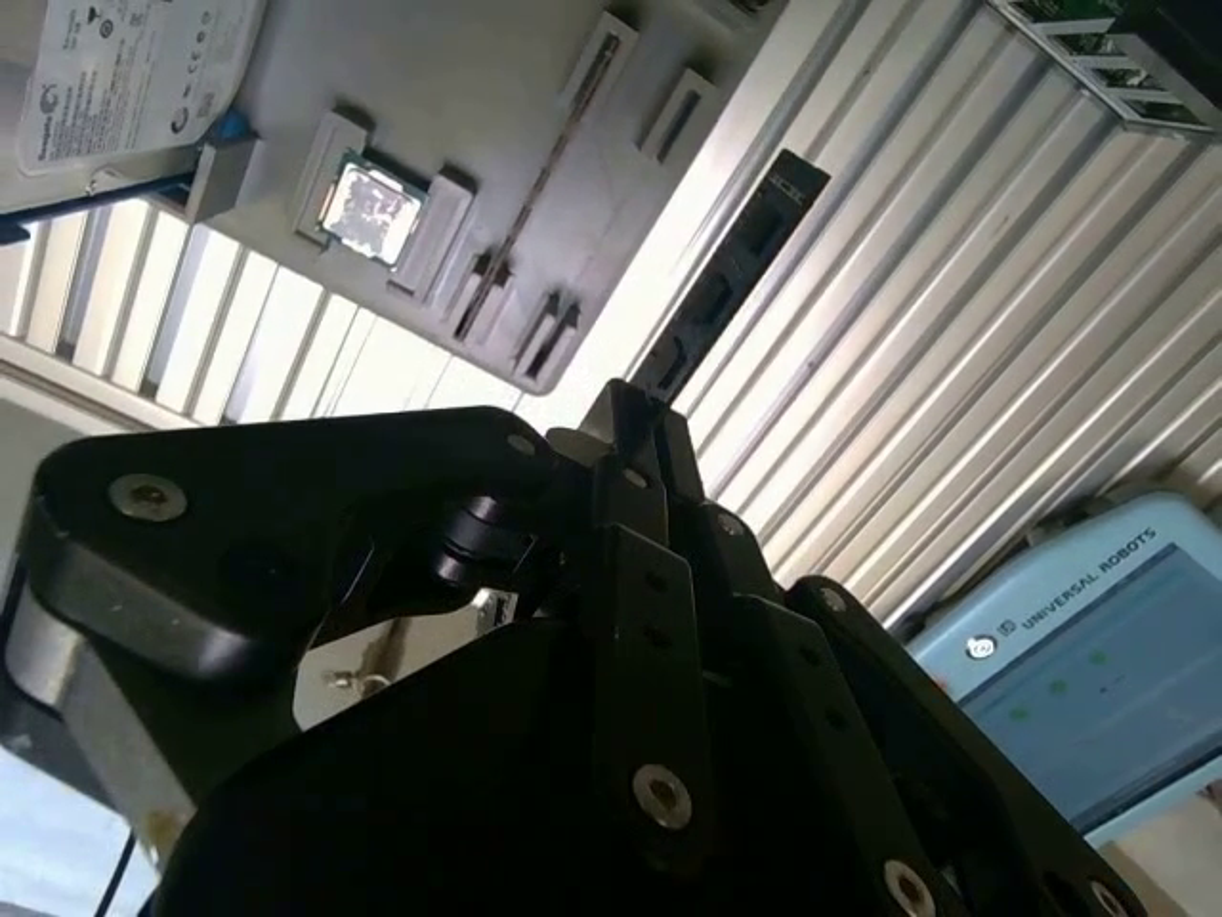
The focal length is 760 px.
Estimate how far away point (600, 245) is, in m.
0.329
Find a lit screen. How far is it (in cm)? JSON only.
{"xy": [1089, 669], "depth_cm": 41.8}
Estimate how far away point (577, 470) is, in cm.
11.9
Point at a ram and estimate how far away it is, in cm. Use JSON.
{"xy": [734, 268], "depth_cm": 13.8}
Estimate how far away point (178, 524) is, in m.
0.072
